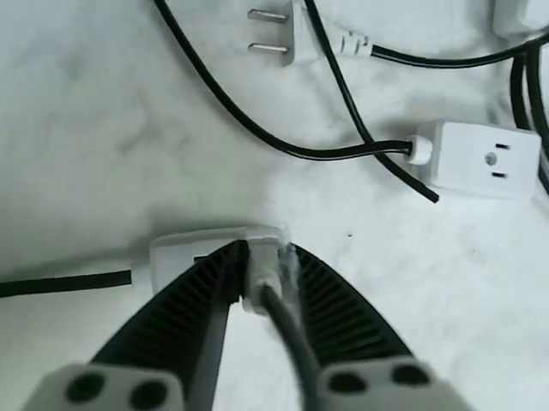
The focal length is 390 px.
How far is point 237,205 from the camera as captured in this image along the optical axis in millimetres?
156

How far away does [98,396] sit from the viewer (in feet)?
0.229

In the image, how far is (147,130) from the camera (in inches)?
5.81

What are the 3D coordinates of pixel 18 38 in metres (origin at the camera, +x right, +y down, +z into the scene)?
(-0.094, -0.060, 0.137)

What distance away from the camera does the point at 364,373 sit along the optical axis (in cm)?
7.7

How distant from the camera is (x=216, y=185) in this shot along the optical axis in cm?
15.4

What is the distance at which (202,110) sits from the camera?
0.496 ft

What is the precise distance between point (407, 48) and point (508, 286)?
0.120m

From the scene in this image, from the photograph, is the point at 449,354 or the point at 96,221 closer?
the point at 96,221

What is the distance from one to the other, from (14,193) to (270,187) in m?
0.094

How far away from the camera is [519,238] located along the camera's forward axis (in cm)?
18.3

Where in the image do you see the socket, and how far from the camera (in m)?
(177, 253), 0.143 m

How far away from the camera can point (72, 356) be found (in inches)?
5.82

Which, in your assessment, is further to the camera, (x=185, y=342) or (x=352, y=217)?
(x=352, y=217)

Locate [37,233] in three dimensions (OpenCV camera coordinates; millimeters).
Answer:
(-90, 10, 143)

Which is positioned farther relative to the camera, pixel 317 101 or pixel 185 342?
pixel 317 101

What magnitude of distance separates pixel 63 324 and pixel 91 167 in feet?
0.199

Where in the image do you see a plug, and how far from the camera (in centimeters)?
(259, 275), 11.7 centimeters
